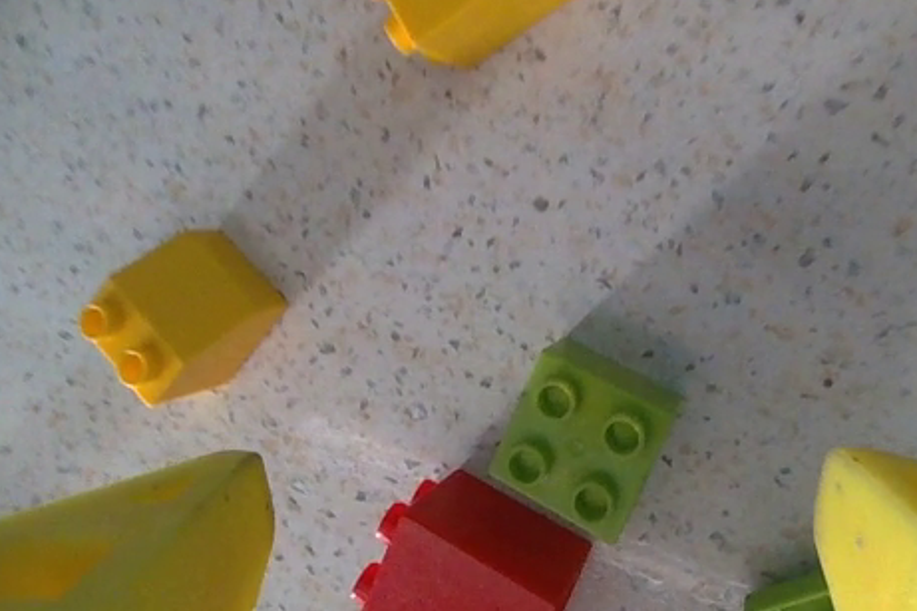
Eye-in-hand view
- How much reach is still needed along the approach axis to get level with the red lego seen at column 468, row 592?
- about 1.6 in
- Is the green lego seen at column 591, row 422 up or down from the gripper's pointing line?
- down
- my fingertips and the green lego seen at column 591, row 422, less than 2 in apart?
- no
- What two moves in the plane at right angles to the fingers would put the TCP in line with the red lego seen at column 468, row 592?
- left 0.6 in, down 2.9 in
